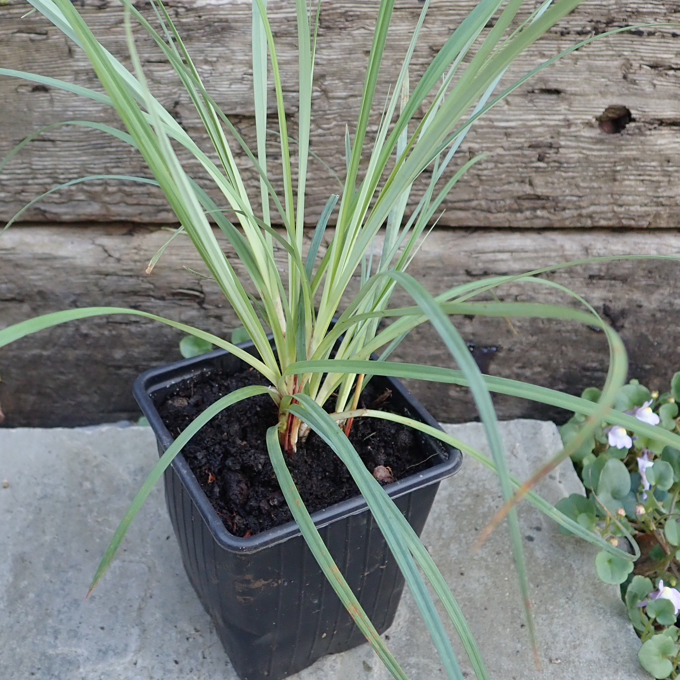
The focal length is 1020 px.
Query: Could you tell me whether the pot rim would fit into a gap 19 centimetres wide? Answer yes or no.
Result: Yes.
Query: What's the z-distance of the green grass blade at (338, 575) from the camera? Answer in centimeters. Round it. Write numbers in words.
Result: Forty-one centimetres.
